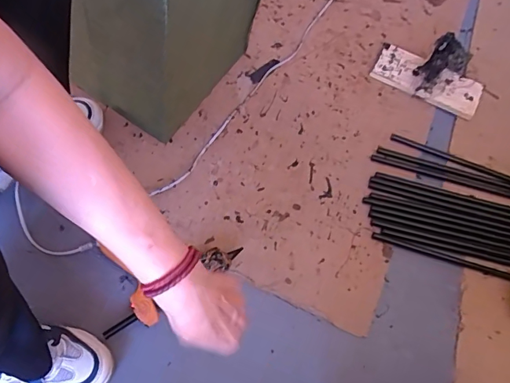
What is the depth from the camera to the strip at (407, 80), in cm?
83.5
